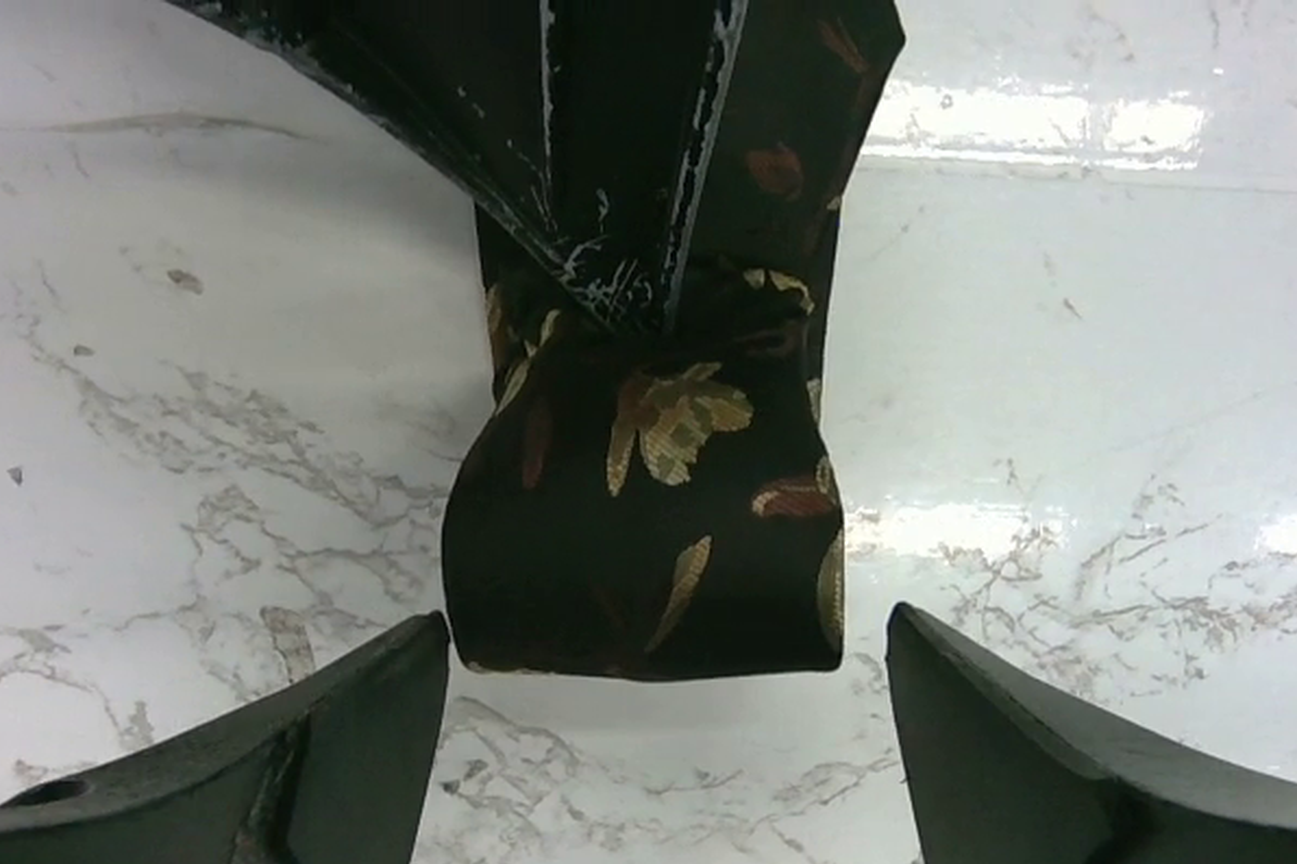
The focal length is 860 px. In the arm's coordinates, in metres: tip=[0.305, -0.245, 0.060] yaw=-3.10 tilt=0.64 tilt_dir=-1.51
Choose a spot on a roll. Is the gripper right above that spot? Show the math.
Roll: pixel (643, 525)
Spot straight below the gripper: (664, 632)
Gap right in the image ≈ -0.003 m
Gap up in the image ≈ 0.023 m
Image right, in the arm's axes = (cos(yaw), sin(yaw)) = (cos(-3.10), sin(-3.10)) = (-0.999, -0.042)
Image up, in the arm's axes = (-sin(yaw), cos(yaw)) = (0.042, -0.999)
Move = gap right * image right + gap up * image up = -0.003 * (-0.999, -0.042) + 0.023 * (0.042, -0.999) = (0.004, -0.023) m
Goal = tip + move = (0.305, -0.245) + (0.004, -0.023) = (0.309, -0.268) m
Length of the move = sqrt(0.004^2 + (-0.023)^2) = 0.023 m
Lined up (within 0.02 m)? 0.023 >= 0.02, so no
